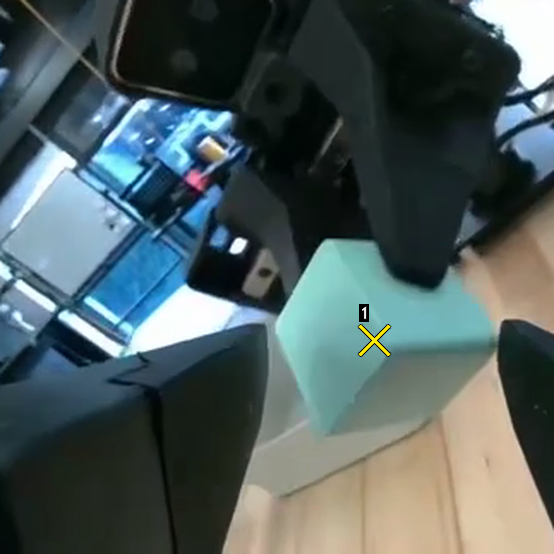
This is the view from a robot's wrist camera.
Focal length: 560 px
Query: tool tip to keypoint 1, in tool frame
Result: left 2 mm, up 7 mm, back 10 mm
